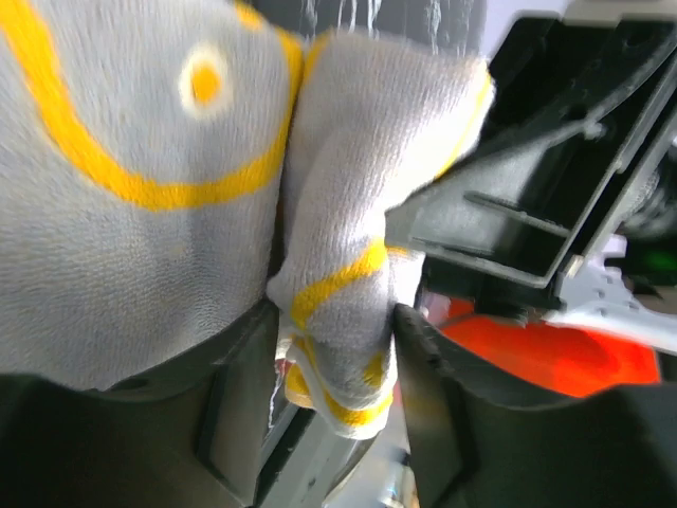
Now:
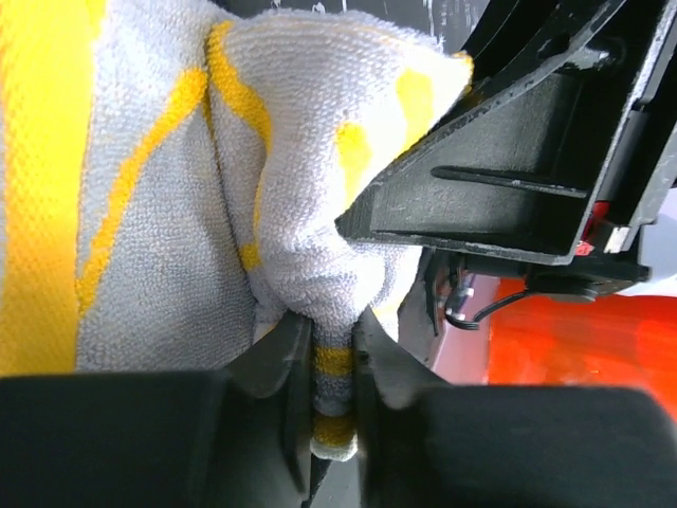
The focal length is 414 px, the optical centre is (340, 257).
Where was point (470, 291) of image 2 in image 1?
[426, 310]
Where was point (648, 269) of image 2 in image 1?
[562, 303]
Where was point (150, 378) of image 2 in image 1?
on the gripper
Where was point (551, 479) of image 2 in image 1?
on the gripper
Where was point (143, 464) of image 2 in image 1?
on the gripper
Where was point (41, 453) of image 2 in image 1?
on the gripper
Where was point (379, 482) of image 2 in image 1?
on the gripper
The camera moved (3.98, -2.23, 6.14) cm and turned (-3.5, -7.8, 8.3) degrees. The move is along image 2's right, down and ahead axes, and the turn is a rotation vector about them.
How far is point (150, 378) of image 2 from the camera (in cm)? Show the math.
In image 1: it moves with the camera, so can't triangulate
Estimated depth ~ 3.4 cm
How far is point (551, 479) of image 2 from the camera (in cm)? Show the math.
In image 1: it moves with the camera, so can't triangulate
Estimated depth ~ 2.9 cm
